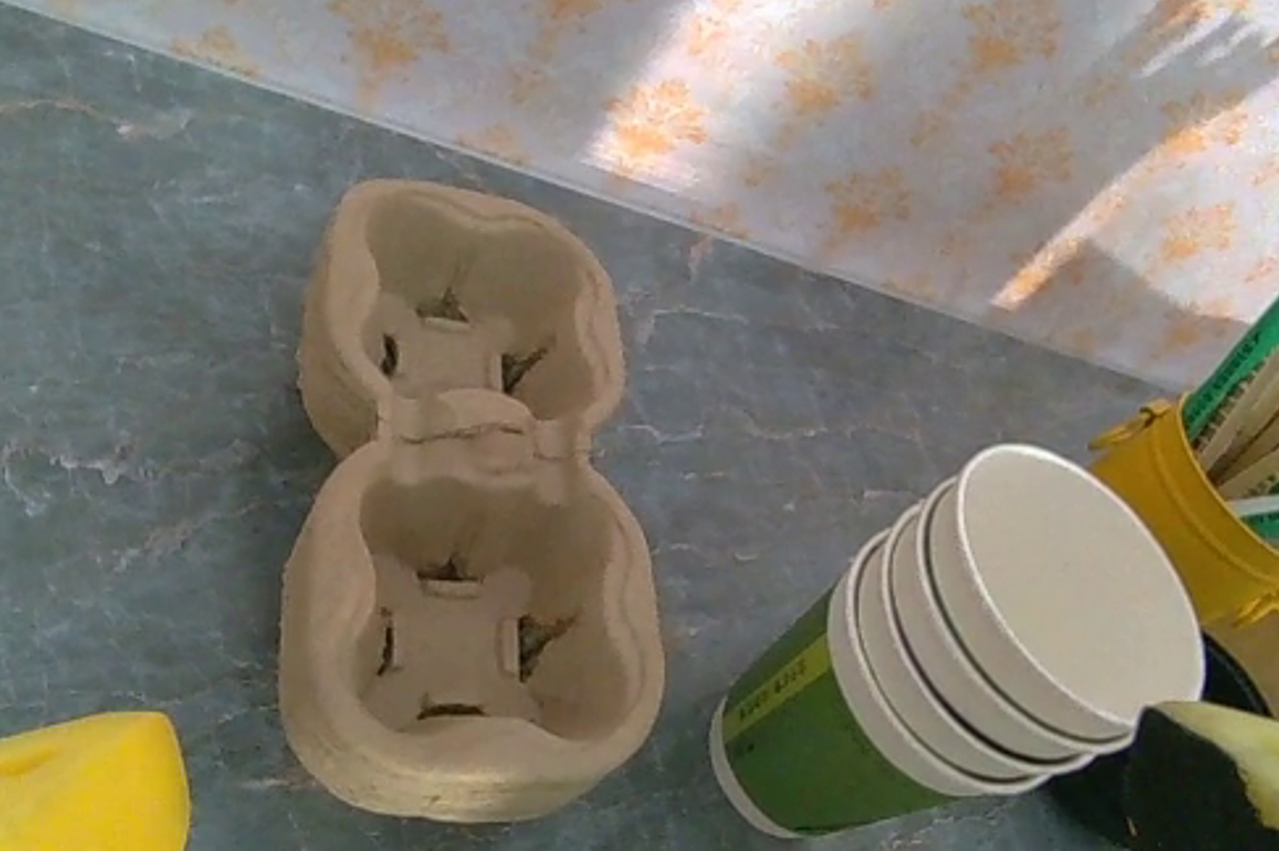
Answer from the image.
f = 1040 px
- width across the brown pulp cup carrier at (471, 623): 9.6 centimeters
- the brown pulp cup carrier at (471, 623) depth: 33.4 centimeters
